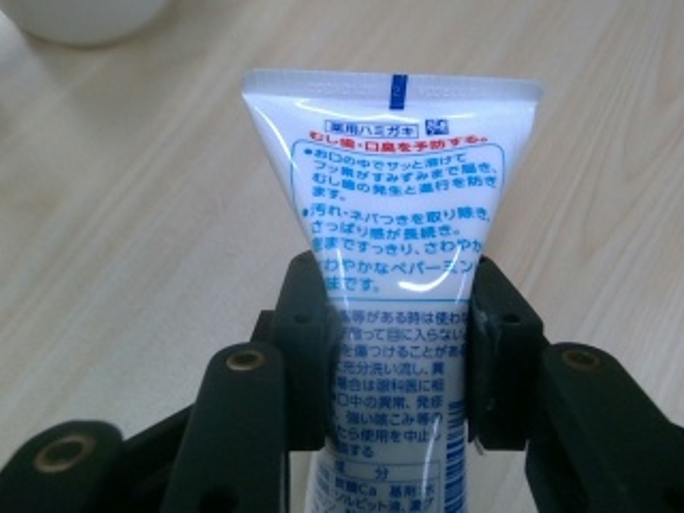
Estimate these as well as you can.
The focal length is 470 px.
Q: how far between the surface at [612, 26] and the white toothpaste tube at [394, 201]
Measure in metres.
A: About 0.192 metres, straight-line.
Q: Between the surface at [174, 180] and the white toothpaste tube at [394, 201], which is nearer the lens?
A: Pretty sure it's the white toothpaste tube at [394, 201].
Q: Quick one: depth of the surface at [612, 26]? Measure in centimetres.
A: I'd estimate 21.0 centimetres.
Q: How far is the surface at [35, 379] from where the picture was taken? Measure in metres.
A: Depth: 0.145 metres.
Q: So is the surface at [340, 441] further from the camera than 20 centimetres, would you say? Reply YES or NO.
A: NO.
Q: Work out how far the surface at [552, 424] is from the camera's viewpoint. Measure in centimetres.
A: 6.9 centimetres.
